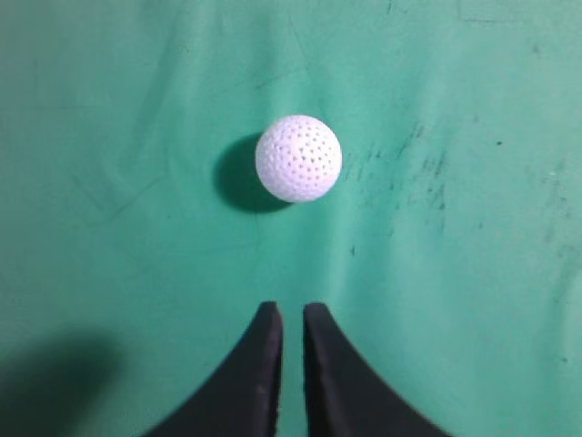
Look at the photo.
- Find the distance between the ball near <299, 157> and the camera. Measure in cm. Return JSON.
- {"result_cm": 19.2}
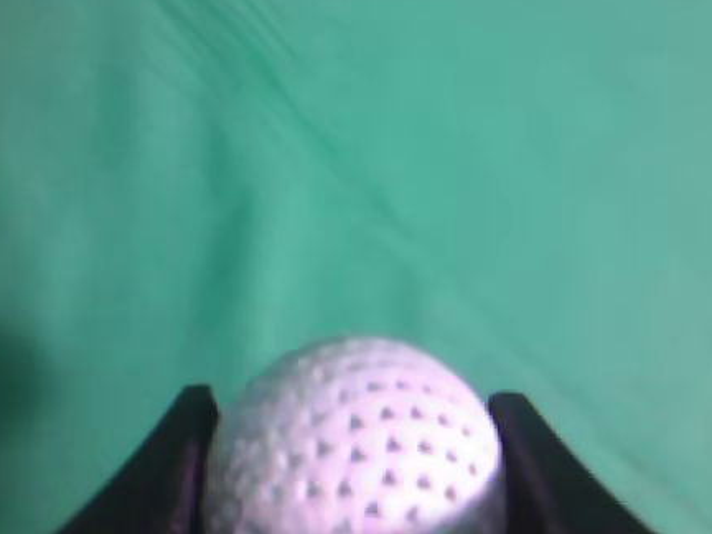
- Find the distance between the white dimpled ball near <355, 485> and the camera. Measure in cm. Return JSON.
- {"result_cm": 9.0}
